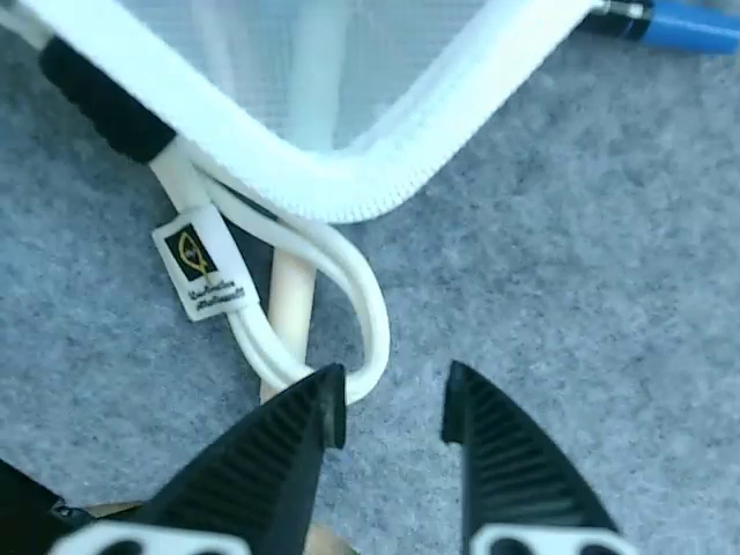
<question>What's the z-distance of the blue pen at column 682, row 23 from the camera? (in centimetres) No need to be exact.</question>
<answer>12 centimetres</answer>
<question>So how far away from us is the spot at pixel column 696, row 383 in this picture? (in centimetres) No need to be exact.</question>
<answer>16 centimetres</answer>
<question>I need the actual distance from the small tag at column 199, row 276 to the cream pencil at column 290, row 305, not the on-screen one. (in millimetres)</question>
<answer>26 millimetres</answer>
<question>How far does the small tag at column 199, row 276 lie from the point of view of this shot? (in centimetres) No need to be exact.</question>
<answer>14 centimetres</answer>
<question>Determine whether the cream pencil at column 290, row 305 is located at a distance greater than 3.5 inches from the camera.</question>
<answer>yes</answer>
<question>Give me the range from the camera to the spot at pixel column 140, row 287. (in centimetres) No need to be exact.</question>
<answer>15 centimetres</answer>
